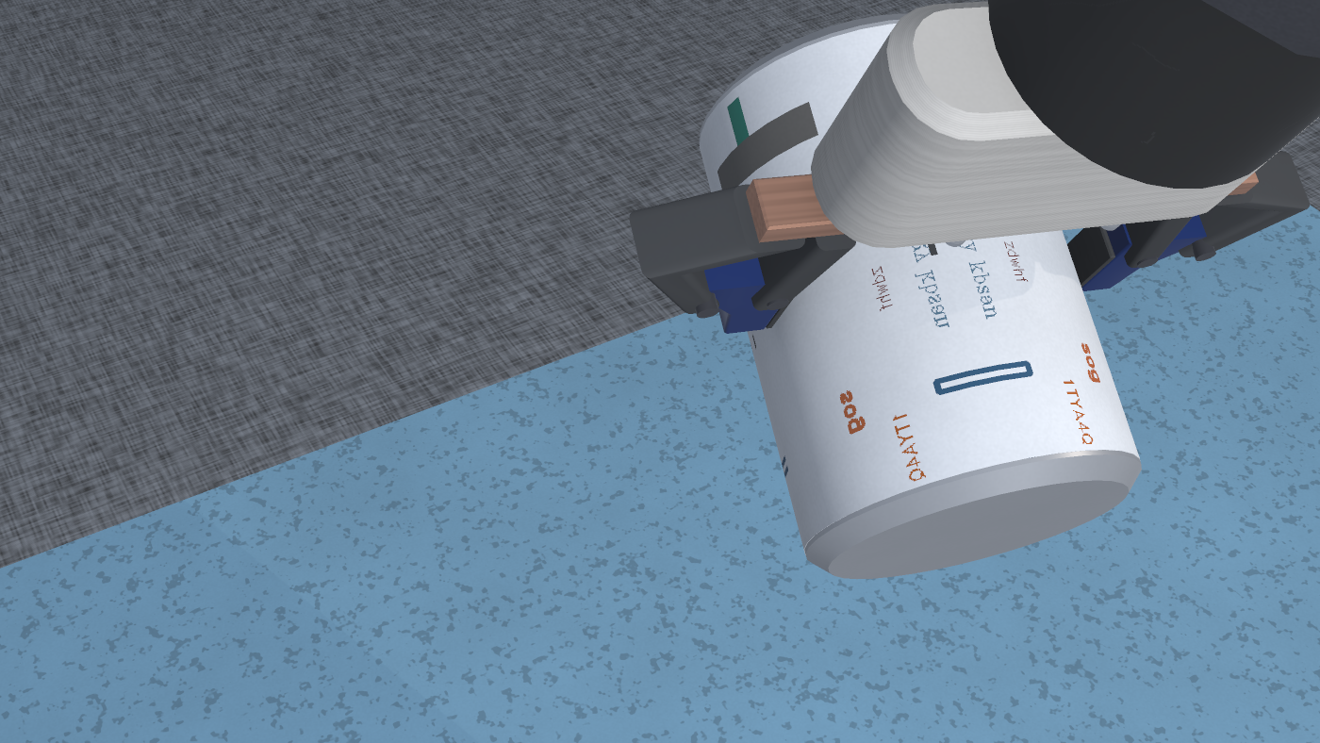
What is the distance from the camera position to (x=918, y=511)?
12.13 inches

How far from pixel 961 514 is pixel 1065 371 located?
0.117ft

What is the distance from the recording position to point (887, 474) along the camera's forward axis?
0.310 meters

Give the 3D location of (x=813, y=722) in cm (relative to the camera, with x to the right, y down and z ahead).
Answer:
(4.2, 9.7, 42.9)

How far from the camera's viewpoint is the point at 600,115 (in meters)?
2.087

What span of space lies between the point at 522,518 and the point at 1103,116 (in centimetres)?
28.1

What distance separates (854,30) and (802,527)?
107mm

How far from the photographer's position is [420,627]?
45.1 centimetres

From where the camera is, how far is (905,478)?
1.009 ft

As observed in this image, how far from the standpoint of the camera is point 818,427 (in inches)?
12.72

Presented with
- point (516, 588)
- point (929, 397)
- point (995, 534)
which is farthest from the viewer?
point (516, 588)

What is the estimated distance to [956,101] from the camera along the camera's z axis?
0.819 ft

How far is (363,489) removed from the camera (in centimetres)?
49.1

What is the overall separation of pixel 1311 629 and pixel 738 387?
7.59 inches

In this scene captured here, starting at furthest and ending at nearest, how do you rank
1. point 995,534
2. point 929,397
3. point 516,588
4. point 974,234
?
point 516,588 → point 995,534 → point 929,397 → point 974,234

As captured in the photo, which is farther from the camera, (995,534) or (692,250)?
(995,534)

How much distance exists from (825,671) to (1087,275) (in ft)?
0.488

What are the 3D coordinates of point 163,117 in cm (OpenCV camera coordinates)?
(-65.6, -33.6, 206.2)

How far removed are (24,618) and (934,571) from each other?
26.7 centimetres

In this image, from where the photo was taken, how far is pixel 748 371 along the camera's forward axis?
536mm

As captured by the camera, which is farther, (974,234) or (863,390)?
(863,390)

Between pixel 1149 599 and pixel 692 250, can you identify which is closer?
pixel 692 250

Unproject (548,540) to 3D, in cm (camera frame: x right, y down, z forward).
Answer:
(-3.4, 5.2, 47.7)
